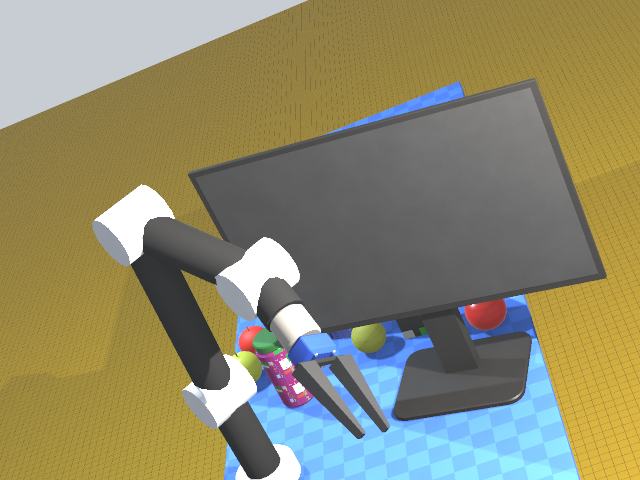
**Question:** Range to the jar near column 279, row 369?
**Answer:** Approximately 2.01 metres.

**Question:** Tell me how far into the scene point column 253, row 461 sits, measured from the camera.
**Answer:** Approximately 1.85 metres.

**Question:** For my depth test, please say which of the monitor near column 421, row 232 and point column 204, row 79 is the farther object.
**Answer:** Point column 204, row 79.

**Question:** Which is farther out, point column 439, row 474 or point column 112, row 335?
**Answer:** Point column 112, row 335.

